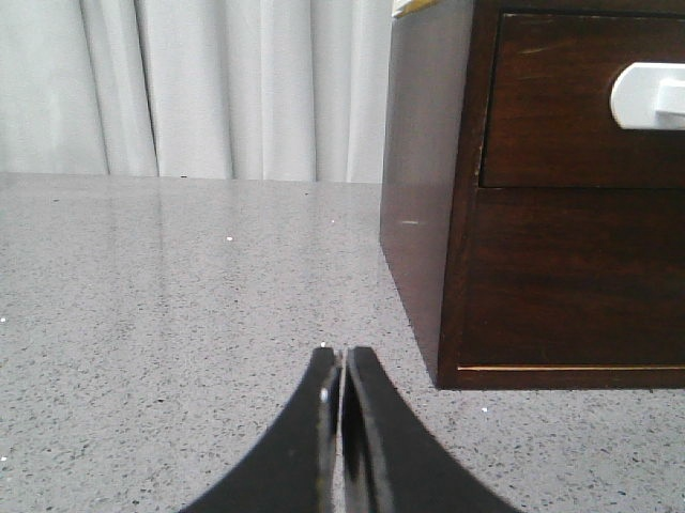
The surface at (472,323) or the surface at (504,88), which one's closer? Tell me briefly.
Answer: The surface at (504,88).
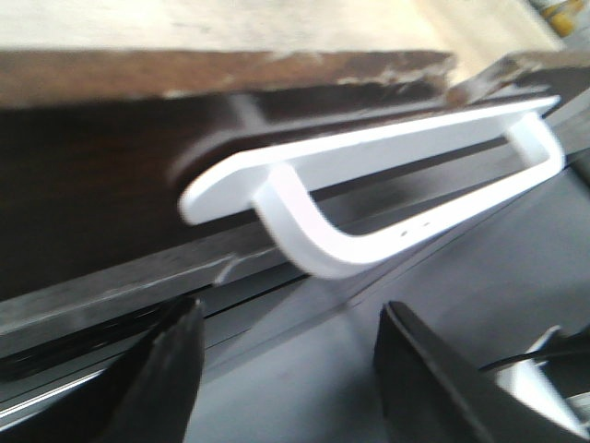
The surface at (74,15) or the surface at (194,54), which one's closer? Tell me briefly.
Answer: The surface at (194,54).
